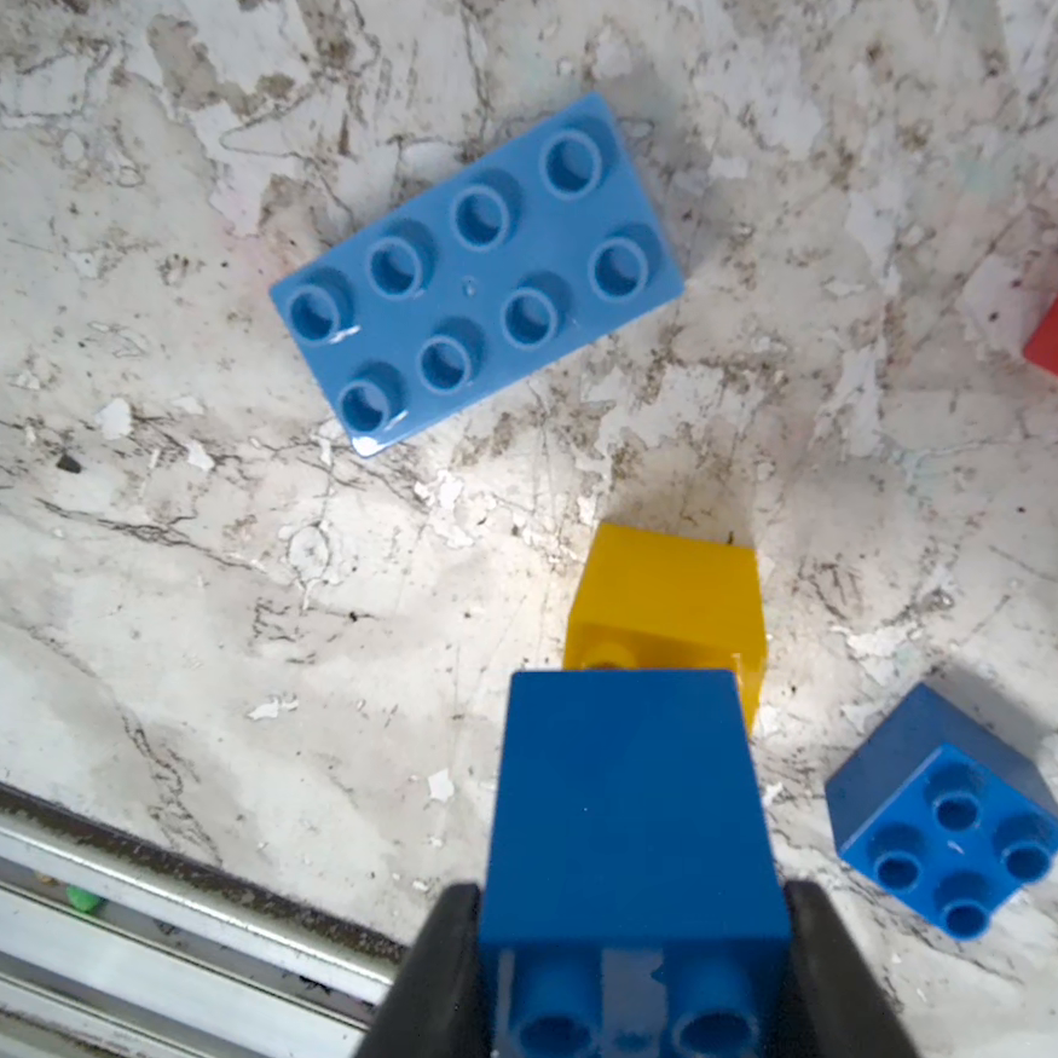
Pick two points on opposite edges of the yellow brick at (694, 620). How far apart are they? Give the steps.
Actual size ≈ 3.3 cm
Edges: (579, 583), (767, 644)
Apparent size = √((767 - 579)² + (644 - 583)²) = 198 px
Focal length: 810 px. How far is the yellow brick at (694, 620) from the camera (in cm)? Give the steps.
Distance from the camera = focal length · actual size / apparent size = 810 · 3.3 / 198 = 13.5 cm
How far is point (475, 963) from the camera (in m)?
0.08
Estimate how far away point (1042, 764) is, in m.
0.17
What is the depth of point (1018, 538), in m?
0.16
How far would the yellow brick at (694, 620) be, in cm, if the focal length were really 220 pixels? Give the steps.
Distance from the camera = focal length · actual size / apparent size = 220 · 3.3 / 198 = 3.7 cm
